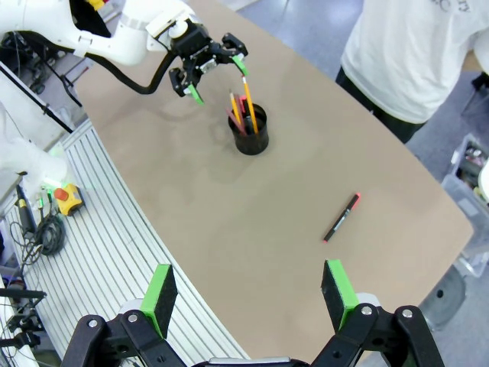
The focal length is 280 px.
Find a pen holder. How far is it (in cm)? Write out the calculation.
Location: (250, 143)
Opposite edges: (245, 103), (251, 155)
Size in pixels = √((251 - 245)² + (155 - 103)²) = 52 px
True size ≈ 12.1 cm
Distance = focal length × true size / size in pixels = 280 × 12.1 / 52 = 65.2 cm
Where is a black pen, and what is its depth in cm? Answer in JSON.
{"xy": [354, 202], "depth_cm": 58.0}
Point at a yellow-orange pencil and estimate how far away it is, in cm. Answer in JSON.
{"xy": [252, 114], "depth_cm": 58.2}
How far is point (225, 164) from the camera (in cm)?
65.5
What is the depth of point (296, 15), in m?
2.051
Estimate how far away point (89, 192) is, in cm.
84.0
